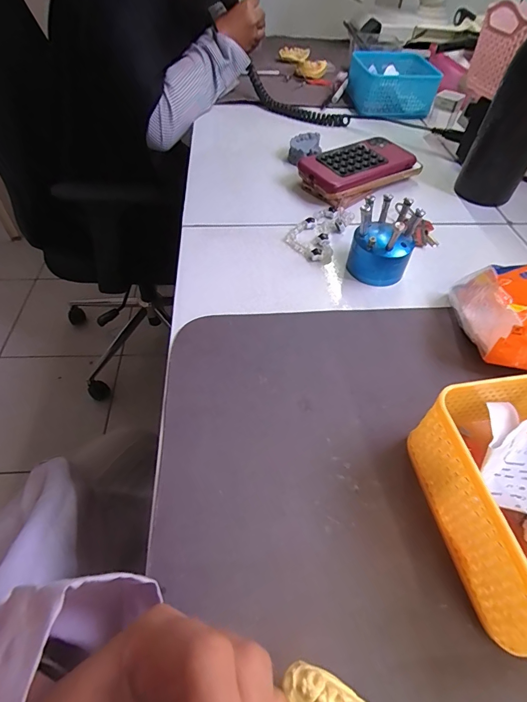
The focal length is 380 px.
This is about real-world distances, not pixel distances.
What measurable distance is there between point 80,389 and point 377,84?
3.881ft

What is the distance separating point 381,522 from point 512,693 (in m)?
0.095

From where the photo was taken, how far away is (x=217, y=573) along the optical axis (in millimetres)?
210

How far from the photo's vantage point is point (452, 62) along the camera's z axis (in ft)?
2.282

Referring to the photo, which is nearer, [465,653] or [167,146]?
[465,653]

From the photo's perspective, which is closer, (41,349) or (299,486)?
(299,486)

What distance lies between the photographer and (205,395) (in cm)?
29.1

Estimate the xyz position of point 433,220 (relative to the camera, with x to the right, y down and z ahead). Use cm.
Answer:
(20.6, -15.8, 45.3)

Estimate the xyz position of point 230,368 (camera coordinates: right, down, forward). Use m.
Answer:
(-0.027, 0.014, 0.305)

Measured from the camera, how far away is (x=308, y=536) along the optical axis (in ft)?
0.746

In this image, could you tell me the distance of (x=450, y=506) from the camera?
0.716 feet

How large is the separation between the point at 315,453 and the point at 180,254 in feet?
0.827

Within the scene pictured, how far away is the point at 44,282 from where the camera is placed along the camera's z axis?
144.7 cm

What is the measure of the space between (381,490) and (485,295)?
0.604ft

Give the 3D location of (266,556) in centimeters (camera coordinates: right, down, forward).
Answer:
(0.2, 12.0, 21.8)

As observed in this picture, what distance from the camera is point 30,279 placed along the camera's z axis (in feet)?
4.837

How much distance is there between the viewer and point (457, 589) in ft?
0.705

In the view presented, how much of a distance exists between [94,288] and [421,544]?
1292mm

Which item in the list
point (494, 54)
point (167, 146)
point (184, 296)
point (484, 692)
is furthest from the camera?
point (167, 146)

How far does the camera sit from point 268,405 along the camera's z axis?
0.942 ft

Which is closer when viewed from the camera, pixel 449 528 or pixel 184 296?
pixel 449 528

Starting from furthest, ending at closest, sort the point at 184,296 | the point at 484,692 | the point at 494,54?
the point at 494,54 → the point at 184,296 → the point at 484,692

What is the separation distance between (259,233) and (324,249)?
0.077 metres
